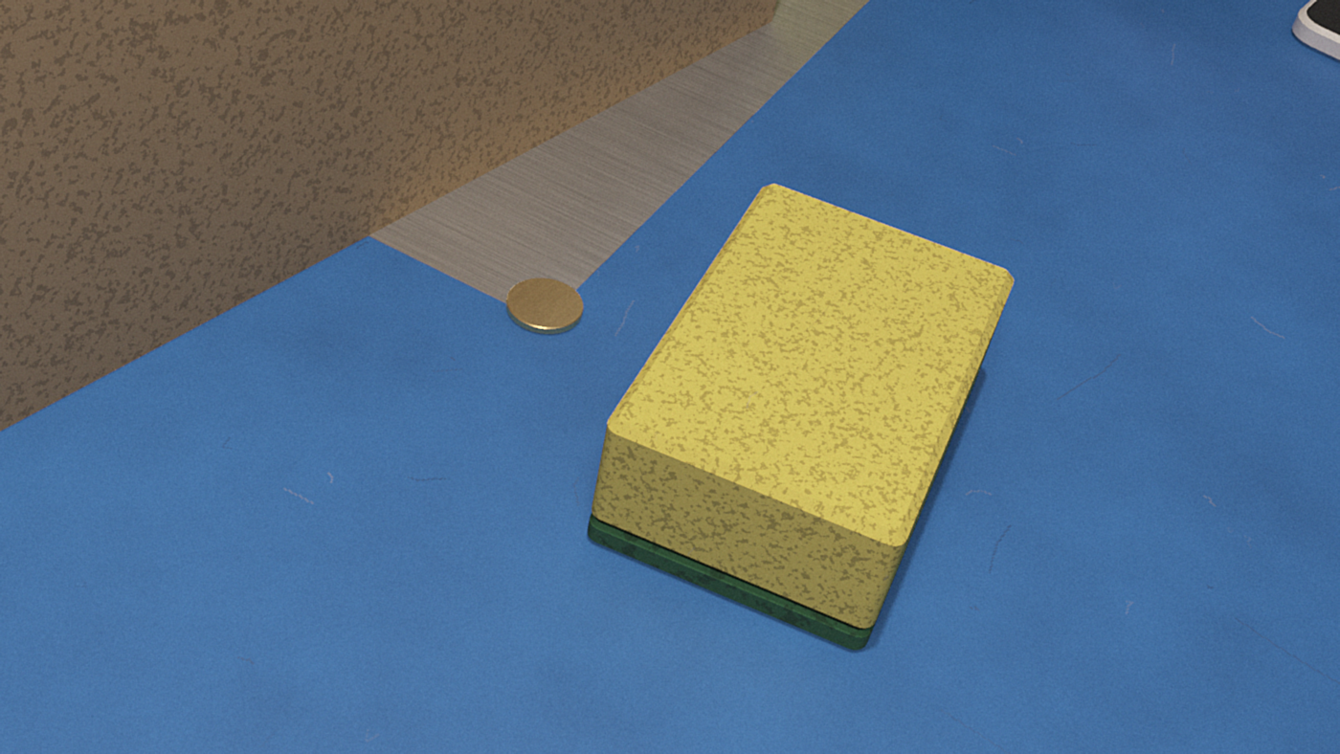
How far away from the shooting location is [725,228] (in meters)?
0.43

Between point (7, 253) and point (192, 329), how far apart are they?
6.0 cm

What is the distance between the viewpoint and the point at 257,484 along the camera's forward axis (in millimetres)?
343

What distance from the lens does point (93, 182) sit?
325mm

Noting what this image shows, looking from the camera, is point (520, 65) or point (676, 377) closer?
point (676, 377)

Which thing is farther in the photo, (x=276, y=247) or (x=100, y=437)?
(x=276, y=247)

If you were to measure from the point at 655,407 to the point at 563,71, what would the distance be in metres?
0.14

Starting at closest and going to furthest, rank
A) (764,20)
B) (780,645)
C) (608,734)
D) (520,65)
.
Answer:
(608,734) < (780,645) < (520,65) < (764,20)

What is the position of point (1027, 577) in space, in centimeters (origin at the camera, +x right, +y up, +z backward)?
(7.6, -4.3, -35.8)

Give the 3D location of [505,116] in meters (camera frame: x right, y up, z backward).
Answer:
(-0.041, 0.066, -0.425)

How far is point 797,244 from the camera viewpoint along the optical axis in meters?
0.37

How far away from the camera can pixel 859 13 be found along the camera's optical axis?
0.52 m

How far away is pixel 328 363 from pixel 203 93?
0.220 feet

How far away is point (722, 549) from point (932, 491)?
0.06m

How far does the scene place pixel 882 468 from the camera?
32.6 cm

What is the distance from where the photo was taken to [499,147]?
0.43 meters

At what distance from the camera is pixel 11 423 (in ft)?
1.13

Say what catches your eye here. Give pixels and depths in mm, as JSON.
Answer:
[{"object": "coin", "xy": [545, 305], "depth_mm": 394}]
